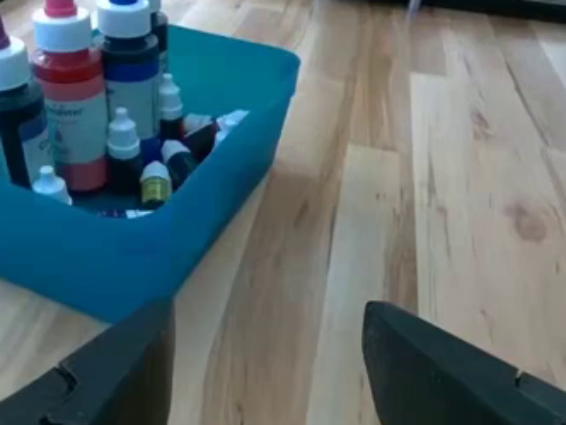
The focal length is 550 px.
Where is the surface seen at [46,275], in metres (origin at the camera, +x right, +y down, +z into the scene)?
(-0.102, 0.027, 0.228)

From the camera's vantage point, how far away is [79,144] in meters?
0.28

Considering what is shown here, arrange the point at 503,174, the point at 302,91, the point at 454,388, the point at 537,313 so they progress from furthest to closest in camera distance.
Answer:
the point at 302,91, the point at 503,174, the point at 537,313, the point at 454,388

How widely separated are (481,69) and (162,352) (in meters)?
0.50

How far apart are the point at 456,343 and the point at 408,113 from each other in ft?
1.18

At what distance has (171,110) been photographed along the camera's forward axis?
319 millimetres

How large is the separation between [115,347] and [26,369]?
159mm

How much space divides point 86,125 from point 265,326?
0.14 metres

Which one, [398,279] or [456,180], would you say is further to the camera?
[456,180]

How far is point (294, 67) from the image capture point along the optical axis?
318 millimetres

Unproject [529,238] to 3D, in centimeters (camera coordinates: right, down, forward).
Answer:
(13.6, 1.5, 32.2)

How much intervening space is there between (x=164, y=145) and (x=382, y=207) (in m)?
0.13

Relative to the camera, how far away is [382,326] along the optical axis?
0.10m

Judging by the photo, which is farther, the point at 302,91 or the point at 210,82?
the point at 302,91

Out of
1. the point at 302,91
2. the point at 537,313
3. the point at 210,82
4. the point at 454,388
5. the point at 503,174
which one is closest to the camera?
the point at 454,388

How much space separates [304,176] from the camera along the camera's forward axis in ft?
1.13

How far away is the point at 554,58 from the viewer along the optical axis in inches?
22.00

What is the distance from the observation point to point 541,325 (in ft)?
0.88

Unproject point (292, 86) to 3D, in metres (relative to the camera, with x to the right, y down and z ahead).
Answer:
(0.004, -0.071, 0.316)

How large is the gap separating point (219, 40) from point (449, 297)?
0.642ft

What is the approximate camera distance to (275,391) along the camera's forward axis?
218 mm

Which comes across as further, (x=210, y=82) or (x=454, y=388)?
(x=210, y=82)

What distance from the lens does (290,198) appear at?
32.5 centimetres
